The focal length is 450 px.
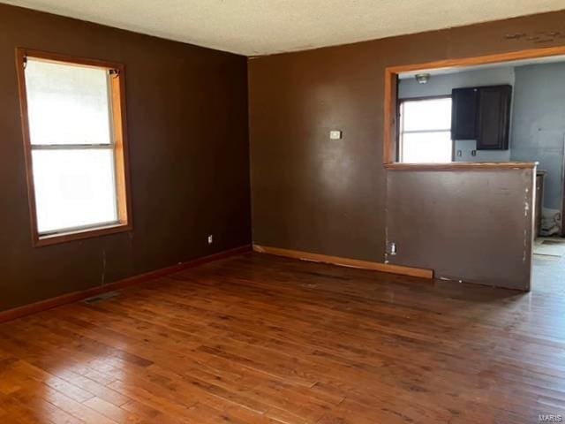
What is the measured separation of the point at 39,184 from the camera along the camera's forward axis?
12.5 feet

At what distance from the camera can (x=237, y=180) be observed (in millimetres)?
5758

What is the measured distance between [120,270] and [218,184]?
1.60 m

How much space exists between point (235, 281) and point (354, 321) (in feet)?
5.11

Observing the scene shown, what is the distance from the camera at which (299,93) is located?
17.7 feet

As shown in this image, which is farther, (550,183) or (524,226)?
(550,183)

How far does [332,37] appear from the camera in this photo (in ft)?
15.3

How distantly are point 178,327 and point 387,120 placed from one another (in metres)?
2.96

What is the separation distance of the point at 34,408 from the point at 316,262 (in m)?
3.51

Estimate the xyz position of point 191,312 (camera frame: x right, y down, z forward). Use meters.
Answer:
(-0.76, 0.83, 3.78)

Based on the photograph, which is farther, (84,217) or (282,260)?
(282,260)

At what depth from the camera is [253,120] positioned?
5824mm

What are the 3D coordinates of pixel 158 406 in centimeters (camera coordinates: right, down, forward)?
(-65, 101, 236)

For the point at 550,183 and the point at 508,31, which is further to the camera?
the point at 550,183

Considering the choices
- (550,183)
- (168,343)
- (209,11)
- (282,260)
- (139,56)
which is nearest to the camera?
(168,343)

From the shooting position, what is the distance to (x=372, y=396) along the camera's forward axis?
2434 millimetres

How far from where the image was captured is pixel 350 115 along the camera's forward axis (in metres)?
5.04

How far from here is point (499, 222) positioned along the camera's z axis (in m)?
4.25

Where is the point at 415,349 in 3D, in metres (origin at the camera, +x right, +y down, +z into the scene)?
(0.88, 0.90, 2.99)

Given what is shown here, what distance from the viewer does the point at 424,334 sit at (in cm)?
323

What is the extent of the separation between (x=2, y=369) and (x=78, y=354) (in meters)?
0.43

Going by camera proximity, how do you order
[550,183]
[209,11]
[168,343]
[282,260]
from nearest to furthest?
1. [168,343]
2. [209,11]
3. [282,260]
4. [550,183]

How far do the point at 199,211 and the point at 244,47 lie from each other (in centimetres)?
194
